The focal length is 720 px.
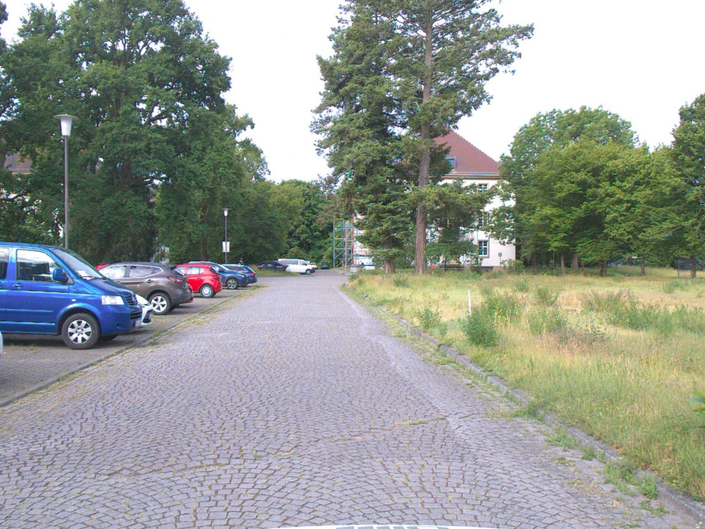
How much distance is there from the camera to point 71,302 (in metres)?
13.7

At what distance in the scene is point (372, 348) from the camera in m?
13.3

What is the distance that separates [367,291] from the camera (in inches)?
1374

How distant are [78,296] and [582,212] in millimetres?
49982

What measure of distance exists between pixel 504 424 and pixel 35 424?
4.68 metres

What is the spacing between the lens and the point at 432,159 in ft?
185

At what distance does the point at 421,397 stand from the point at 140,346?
846 centimetres

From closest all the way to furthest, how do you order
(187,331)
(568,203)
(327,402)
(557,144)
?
(327,402)
(187,331)
(568,203)
(557,144)

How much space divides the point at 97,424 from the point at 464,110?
2087 inches

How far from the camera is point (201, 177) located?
65131 mm

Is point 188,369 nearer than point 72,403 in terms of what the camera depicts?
No

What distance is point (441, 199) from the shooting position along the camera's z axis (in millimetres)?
49737

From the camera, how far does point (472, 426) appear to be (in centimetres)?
697

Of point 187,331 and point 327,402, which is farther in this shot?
point 187,331

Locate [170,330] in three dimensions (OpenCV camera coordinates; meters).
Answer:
(-4.59, 1.59, 18.05)

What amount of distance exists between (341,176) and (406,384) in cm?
5124

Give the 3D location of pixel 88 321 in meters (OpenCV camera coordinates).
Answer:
(-5.03, 1.03, 13.66)

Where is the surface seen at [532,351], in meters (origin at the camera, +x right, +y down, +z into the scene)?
(2.58, 1.18, 10.28)

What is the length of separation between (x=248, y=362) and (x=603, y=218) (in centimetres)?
5354

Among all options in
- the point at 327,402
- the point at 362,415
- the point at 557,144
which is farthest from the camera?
the point at 557,144

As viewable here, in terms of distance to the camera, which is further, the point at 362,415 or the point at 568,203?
the point at 568,203

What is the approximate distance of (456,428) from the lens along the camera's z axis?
6.84 metres

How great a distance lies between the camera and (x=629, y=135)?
7307 centimetres
